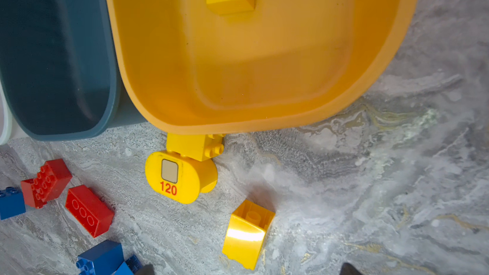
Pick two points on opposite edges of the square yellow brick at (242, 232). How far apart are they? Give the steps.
Real span ≈ 3.1 cm
Edge pixels: (228, 227), (263, 240)
Span in the image = √((263 - 228)² + (240 - 227)²) = 37 px
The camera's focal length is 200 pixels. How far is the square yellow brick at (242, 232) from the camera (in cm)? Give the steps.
Distance from the camera = focal length · real span / span in the image = 200 · 3.1 / 37 = 16.8 cm
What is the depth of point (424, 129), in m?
0.133
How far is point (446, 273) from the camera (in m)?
0.143
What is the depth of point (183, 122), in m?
0.134
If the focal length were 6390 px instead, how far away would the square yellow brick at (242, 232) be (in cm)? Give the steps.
Distance from the camera = focal length · real span / span in the image = 6390 · 3.1 / 37 = 535.4 cm
